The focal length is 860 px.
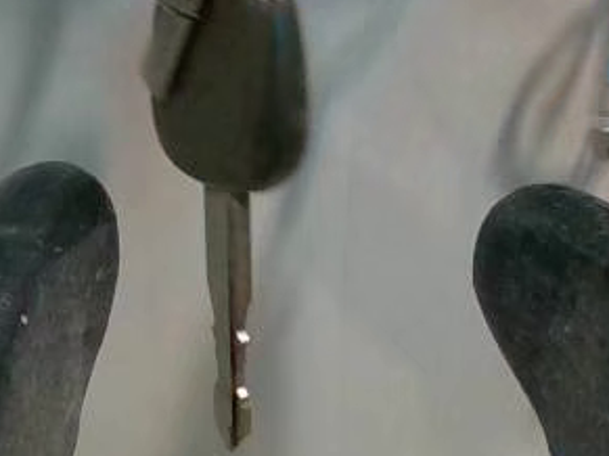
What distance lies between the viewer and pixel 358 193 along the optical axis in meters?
0.184

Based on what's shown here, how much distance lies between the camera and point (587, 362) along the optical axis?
84 mm

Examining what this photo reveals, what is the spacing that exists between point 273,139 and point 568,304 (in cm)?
4.7

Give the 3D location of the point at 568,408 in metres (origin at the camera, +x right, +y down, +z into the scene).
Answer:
(0.026, 0.018, 0.089)

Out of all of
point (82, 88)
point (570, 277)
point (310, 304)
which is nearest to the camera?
point (570, 277)

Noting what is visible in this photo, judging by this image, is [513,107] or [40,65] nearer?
[40,65]

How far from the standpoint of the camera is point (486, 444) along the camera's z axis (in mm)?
238

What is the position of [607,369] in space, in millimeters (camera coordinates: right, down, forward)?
(27, 12, 79)

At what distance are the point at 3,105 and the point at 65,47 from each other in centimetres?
1.5

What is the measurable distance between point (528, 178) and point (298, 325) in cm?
6.6

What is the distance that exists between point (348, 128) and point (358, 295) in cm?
4.0

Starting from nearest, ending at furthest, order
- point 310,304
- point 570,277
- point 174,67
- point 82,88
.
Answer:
point 570,277 → point 174,67 → point 82,88 → point 310,304

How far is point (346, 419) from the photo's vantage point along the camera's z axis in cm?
20.9

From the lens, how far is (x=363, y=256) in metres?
0.191

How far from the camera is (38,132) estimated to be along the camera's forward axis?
0.145 metres

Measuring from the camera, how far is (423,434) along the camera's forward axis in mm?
225

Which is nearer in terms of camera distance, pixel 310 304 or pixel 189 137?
pixel 189 137

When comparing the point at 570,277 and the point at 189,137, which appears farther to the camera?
the point at 189,137

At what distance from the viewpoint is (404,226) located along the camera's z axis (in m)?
0.194

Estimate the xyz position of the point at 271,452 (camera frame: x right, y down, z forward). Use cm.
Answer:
(-0.8, 5.1, 20.1)

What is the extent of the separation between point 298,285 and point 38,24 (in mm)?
79

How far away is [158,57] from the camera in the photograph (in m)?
0.124

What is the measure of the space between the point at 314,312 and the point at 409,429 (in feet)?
0.162
